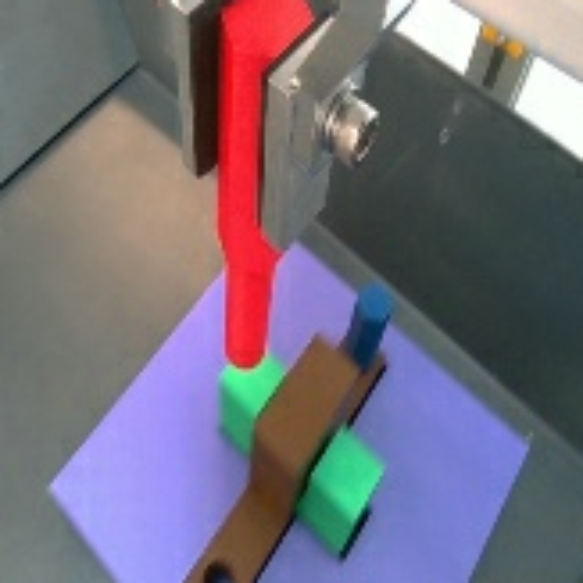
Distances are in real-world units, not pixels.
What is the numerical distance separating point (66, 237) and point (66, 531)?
8.04 inches

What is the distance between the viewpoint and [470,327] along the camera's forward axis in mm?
479

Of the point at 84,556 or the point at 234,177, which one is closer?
the point at 234,177

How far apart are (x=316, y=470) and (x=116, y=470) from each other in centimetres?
13.6

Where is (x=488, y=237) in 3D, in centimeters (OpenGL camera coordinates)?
(14.3, 3.0, -43.0)

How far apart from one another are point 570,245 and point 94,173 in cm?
40.6

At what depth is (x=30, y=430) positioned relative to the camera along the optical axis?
0.416 m

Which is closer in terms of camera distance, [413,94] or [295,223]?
[295,223]

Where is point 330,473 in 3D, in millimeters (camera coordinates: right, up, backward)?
(21, -77, -318)

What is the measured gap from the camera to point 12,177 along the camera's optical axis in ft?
1.704

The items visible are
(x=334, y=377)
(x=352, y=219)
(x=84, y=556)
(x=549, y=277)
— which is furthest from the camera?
(x=352, y=219)

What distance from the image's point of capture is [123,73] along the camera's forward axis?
58.7 cm

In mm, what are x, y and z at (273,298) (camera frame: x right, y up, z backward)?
(-14, -4, -426)

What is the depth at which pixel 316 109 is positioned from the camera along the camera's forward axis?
4.35 inches

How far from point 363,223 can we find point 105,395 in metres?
0.251

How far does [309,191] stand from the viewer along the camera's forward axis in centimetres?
14.0

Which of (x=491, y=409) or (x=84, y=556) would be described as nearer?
(x=84, y=556)

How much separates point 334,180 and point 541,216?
0.177 metres

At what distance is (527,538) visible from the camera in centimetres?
42.8

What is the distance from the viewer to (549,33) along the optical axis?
0.067 meters

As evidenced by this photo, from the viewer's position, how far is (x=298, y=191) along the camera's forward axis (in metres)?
0.135

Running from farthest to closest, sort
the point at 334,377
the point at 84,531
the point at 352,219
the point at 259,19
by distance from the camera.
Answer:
1. the point at 352,219
2. the point at 84,531
3. the point at 334,377
4. the point at 259,19

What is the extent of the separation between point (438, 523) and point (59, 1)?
497 mm
